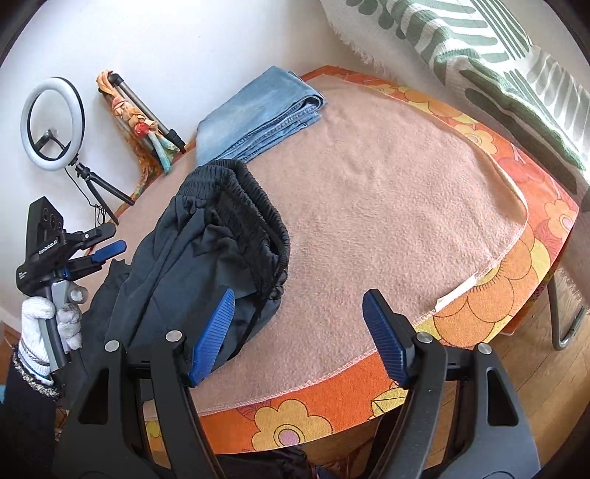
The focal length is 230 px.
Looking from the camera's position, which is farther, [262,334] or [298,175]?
[298,175]

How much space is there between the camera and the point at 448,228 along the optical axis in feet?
0.544

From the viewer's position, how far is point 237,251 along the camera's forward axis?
0.218 metres

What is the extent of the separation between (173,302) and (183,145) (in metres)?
0.436

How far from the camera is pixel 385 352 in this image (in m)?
0.077

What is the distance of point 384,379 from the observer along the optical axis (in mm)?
130

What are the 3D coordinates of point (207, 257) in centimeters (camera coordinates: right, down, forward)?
(-10.2, 2.5, 24.8)

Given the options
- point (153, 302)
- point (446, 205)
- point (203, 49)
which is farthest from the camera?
point (203, 49)

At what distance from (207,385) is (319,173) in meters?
0.259

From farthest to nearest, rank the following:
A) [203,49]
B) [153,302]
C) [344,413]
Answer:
[203,49]
[153,302]
[344,413]

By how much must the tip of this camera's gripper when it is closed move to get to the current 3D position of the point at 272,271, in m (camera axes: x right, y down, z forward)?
(-0.018, -0.011, 0.034)

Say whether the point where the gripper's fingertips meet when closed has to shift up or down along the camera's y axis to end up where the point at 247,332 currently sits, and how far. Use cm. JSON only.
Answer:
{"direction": "down", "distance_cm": 4.4}

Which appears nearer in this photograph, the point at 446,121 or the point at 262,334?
the point at 262,334

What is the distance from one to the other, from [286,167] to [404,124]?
0.563 ft

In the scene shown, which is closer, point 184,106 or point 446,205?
point 446,205

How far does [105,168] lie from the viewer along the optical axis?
18.36 inches

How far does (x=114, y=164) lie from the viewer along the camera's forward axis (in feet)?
1.562

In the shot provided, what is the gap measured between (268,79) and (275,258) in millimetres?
434

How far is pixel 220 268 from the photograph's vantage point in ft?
0.711

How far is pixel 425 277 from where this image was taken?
15.5cm

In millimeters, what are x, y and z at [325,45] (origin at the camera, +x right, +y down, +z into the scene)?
(81, -521, 464)

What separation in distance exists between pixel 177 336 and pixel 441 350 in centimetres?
9.3

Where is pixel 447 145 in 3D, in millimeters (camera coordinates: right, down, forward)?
(177, -105, 211)

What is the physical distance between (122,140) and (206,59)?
306 millimetres

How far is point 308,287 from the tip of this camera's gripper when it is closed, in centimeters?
6.4

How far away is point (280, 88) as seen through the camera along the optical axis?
0.376 metres

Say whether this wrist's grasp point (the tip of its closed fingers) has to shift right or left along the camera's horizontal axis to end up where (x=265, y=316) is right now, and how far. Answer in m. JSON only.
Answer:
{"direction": "left", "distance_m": 0.026}
